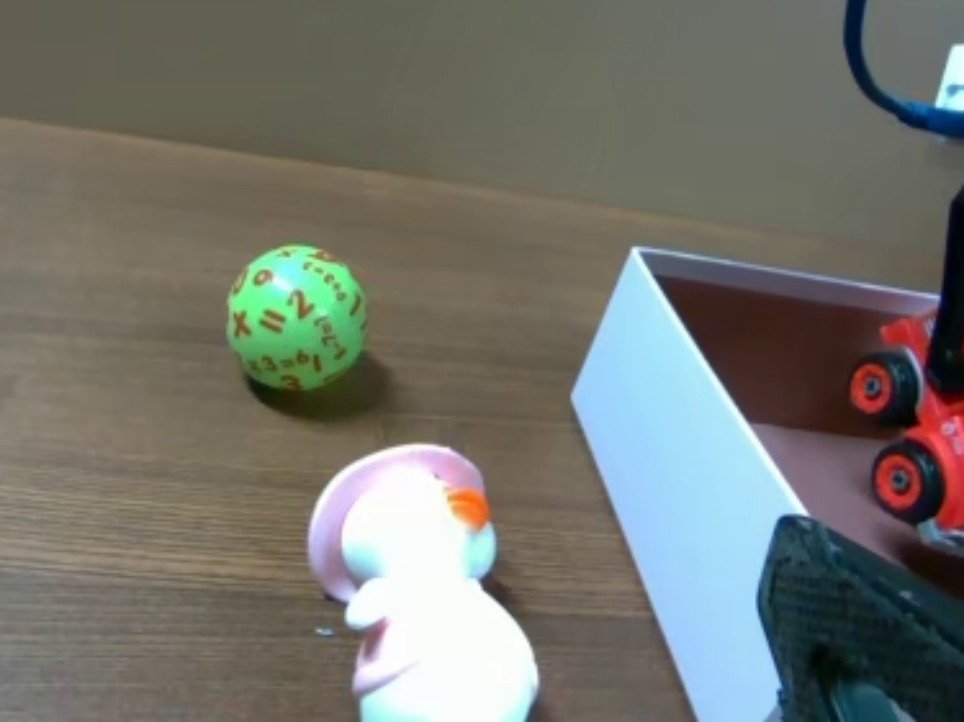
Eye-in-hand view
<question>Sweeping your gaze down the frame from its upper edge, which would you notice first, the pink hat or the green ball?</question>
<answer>The green ball</answer>
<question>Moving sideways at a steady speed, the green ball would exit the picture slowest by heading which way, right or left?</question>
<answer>Right</answer>
